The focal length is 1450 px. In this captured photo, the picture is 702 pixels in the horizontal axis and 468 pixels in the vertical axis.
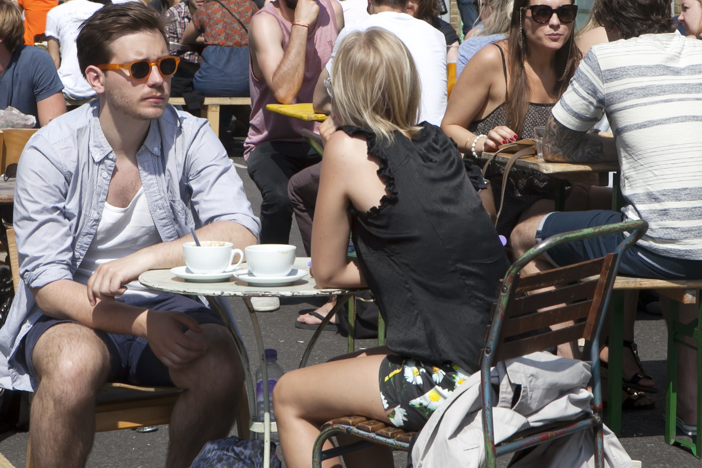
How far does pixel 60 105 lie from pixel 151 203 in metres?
3.49

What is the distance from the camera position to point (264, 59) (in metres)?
7.59

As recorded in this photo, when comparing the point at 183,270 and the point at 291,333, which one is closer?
the point at 183,270

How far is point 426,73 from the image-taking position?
281 inches

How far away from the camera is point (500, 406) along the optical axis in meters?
3.53

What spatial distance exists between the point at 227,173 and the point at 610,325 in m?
1.75

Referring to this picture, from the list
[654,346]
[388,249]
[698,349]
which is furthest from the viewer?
[654,346]

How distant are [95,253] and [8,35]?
11.6 feet

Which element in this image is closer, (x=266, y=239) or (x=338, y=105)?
(x=338, y=105)

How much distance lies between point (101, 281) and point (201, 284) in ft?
1.30

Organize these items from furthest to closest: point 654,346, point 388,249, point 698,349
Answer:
point 654,346, point 698,349, point 388,249

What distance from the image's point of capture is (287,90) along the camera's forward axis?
753 cm

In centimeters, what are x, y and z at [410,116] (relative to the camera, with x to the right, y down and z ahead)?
(16, -31, 379)

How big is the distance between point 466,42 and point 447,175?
4702 mm

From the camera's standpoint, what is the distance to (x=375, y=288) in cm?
369

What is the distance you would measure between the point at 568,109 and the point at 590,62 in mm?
200

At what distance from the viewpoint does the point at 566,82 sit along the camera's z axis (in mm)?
6301

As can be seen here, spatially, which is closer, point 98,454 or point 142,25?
point 142,25

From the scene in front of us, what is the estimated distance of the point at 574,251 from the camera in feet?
17.3

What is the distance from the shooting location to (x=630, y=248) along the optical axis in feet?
16.8

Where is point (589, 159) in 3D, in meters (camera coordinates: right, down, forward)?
(0.92, -0.29, 5.60)

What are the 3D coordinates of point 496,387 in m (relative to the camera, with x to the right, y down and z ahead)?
(0.35, 0.37, 3.54)

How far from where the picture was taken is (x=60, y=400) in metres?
3.94
